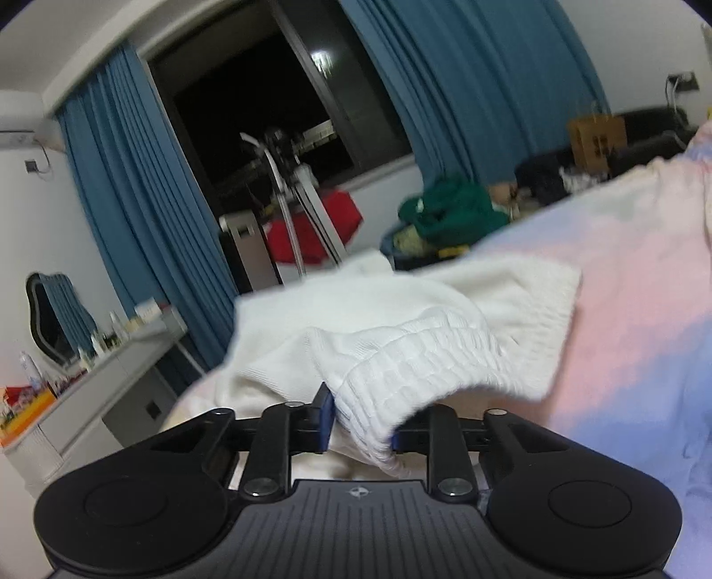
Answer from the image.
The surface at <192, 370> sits 181cm from the camera.
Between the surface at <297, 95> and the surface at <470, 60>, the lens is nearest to the surface at <470, 60>.
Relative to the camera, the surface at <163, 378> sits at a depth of 183cm.
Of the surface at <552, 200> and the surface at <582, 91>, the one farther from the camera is the surface at <582, 91>.
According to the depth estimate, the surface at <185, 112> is 164cm from the camera.
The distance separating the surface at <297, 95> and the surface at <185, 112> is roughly 76cm.
